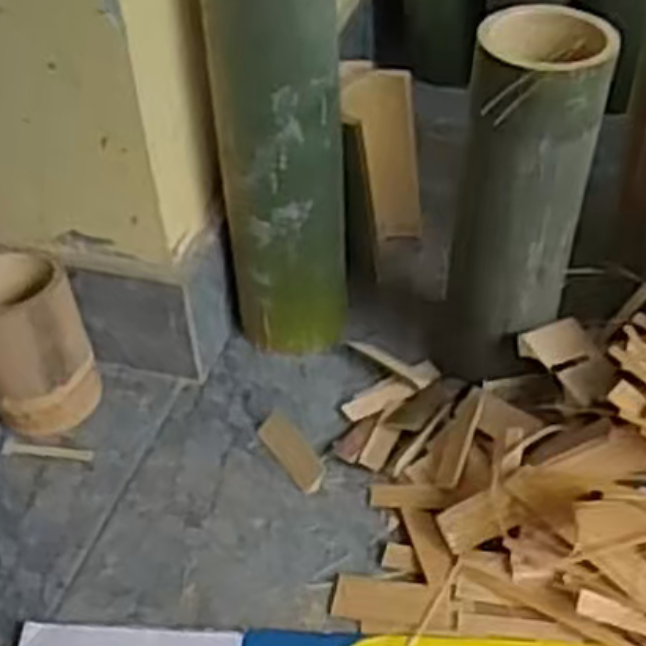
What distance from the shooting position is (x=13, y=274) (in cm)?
81.1

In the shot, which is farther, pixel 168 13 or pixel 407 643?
pixel 168 13

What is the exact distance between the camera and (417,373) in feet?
2.850

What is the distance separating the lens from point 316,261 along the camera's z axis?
2.846ft

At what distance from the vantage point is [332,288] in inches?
35.46

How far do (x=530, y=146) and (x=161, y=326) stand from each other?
0.320 metres

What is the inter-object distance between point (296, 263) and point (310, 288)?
3.5 cm

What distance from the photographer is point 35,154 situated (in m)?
0.796

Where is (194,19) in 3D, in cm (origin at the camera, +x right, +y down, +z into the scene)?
(-9.0, -21.0, 77.5)

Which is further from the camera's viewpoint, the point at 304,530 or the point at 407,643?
the point at 304,530

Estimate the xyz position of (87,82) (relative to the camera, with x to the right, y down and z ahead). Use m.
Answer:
(-0.159, -0.161, 0.742)

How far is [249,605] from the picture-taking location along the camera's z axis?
2.332 feet

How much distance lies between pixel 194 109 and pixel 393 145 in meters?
0.210

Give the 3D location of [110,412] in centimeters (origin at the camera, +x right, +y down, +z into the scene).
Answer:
(-16.8, 7.1, 85.5)

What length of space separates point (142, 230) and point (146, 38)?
14.1 cm

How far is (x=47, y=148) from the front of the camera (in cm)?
79.0

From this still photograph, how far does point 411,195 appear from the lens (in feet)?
3.231

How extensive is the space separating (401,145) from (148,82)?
280 mm

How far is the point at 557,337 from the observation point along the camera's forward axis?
79.6 centimetres

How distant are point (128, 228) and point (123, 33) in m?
0.155

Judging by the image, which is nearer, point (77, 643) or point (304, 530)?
point (77, 643)
